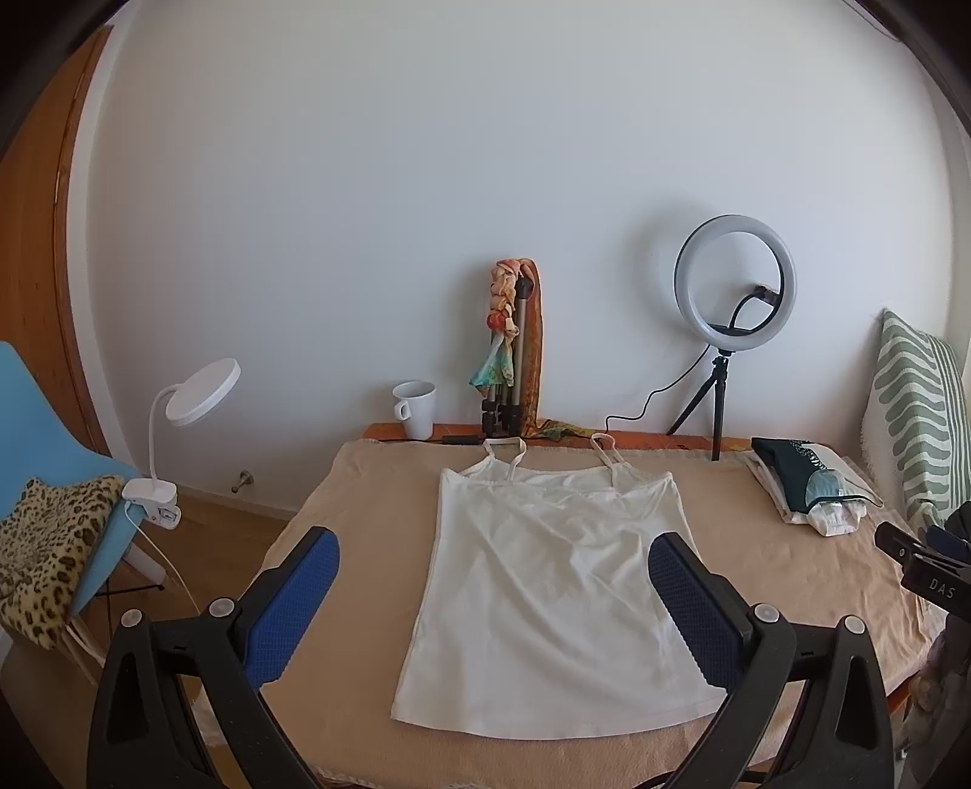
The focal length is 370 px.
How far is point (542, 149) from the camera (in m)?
0.519
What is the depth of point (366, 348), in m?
0.719
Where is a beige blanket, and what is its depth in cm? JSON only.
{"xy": [332, 700], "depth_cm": 25.7}
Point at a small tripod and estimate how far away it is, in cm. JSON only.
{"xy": [720, 374], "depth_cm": 61.8}
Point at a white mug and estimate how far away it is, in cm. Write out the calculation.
Position in the image: (416, 396)
Endpoints: (395, 410), (434, 410)
Apparent span = 434 − 395 = 39 px
True span ≈ 7.4 cm
Depth = focal length × true span ÷ apparent span = 370 × 7.4 ÷ 39 = 70.2 cm
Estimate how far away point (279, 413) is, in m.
0.811
